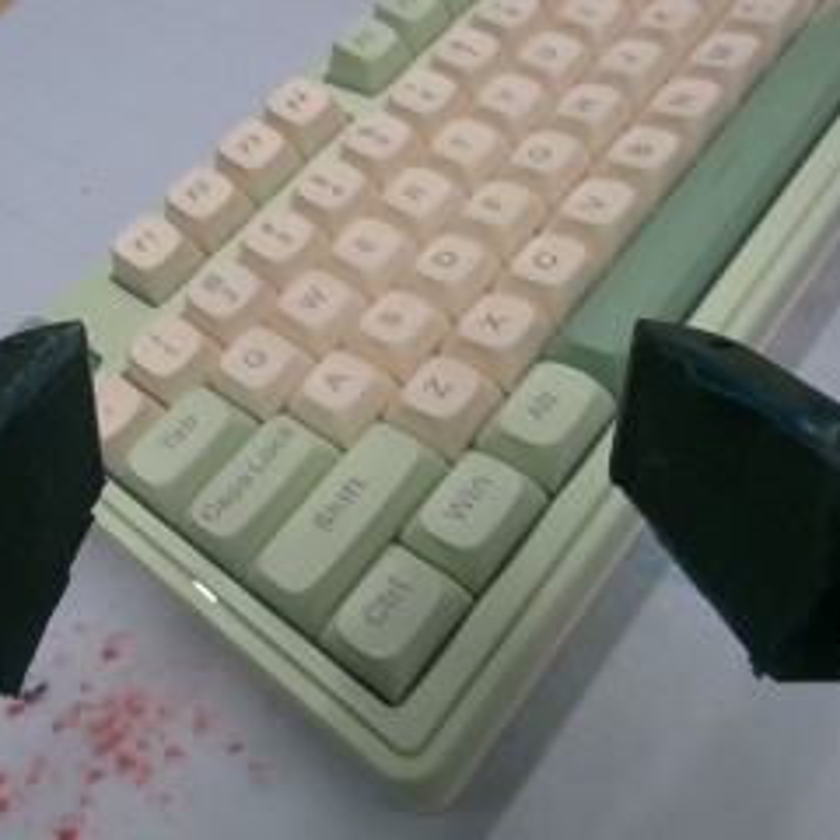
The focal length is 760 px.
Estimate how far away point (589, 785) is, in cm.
13.0
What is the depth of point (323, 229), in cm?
18.0
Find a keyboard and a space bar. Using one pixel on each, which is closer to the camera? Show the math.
Keyboard: pixel (551, 169), depth ≈ 17.2 cm
Space bar: pixel (656, 285), depth ≈ 15.0 cm
Compare the depths: 15.0 < 17.2
Closer: space bar
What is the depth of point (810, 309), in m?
0.168
